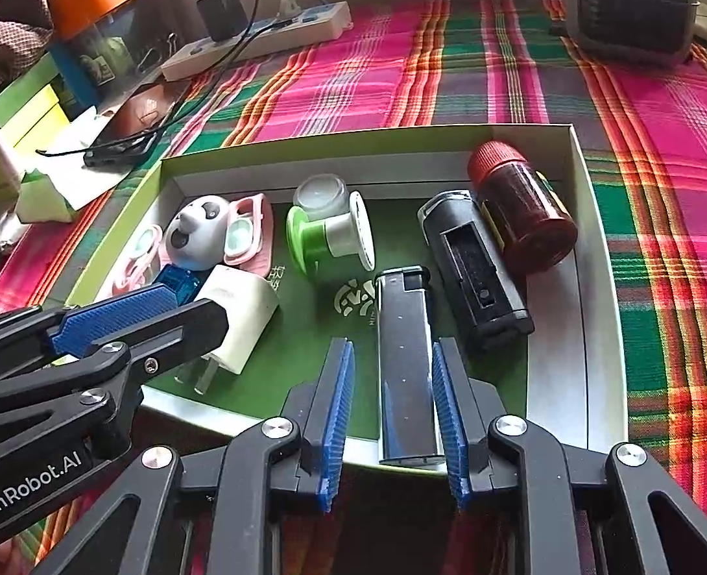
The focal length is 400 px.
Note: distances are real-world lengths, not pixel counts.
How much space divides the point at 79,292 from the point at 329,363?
15.9 centimetres

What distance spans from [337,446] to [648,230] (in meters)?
0.168

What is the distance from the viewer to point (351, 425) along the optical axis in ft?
0.464

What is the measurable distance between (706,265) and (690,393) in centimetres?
6.5

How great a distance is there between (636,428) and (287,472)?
0.386ft

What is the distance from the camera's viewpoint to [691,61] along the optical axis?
0.718 ft

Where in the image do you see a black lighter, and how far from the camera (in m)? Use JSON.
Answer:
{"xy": [405, 366], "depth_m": 0.132}

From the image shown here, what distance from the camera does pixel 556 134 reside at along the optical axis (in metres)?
0.152

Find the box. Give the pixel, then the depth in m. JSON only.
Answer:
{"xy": [598, 334], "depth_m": 0.116}

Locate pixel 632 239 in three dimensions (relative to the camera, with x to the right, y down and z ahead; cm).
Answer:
(12.7, -2.0, 15.0)

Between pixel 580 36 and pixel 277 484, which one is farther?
pixel 580 36

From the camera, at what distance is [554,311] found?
0.142 m

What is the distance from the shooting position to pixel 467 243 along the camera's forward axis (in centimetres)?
14.5

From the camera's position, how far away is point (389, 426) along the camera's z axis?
11.3cm

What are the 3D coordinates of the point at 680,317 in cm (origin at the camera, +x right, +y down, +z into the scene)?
(13.2, 1.6, 12.2)

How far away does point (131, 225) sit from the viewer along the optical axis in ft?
0.692

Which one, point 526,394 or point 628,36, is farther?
point 628,36

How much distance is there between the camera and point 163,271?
192 mm

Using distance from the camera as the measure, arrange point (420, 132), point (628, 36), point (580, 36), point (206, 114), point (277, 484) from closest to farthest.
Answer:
point (277, 484), point (420, 132), point (628, 36), point (580, 36), point (206, 114)
